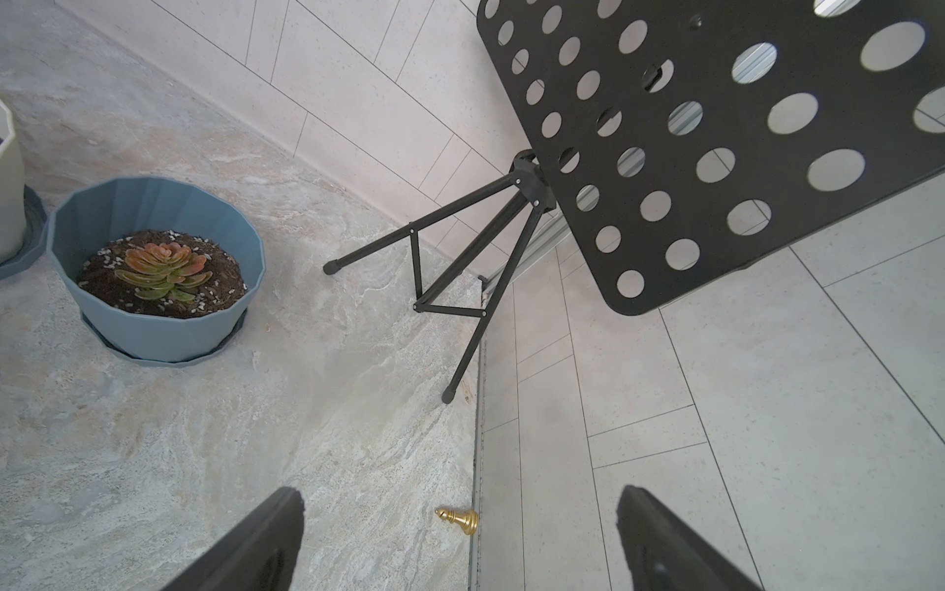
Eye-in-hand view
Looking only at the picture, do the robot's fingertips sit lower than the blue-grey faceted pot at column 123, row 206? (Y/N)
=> Y.
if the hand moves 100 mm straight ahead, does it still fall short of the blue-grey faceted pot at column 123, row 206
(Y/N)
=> Y.
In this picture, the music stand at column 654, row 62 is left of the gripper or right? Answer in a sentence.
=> That's right.
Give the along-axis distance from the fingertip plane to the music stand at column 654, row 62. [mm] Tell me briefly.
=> Looks like 263 mm.
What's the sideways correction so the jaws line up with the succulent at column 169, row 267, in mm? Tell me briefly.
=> From here, 268 mm to the left.
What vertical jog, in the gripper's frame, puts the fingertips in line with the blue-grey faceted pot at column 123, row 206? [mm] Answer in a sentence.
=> The gripper should go 37 mm up.
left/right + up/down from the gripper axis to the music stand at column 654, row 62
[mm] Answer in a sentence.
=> It's 157 mm to the right and 138 mm up.
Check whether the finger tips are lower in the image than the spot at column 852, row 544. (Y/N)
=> N.
